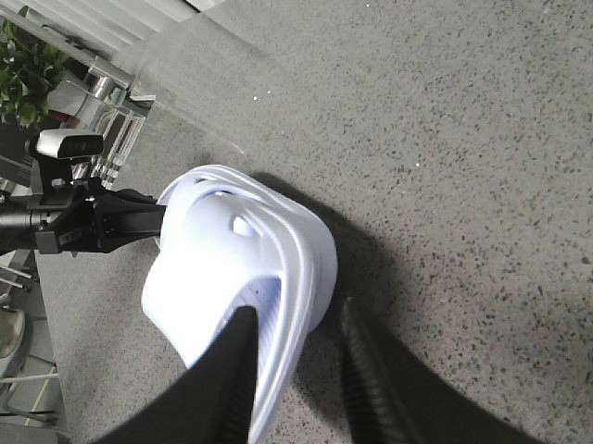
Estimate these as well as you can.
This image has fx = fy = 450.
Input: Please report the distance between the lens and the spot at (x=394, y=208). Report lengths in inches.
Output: approx. 11.3 inches
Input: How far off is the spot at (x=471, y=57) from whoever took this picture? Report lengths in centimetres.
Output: approx. 28.9 centimetres
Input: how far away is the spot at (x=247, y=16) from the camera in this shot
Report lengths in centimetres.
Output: approx. 65.3 centimetres
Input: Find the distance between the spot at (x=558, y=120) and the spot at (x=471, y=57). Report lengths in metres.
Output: approx. 0.084 metres
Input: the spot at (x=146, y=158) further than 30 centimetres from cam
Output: yes
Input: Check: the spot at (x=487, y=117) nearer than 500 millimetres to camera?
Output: yes
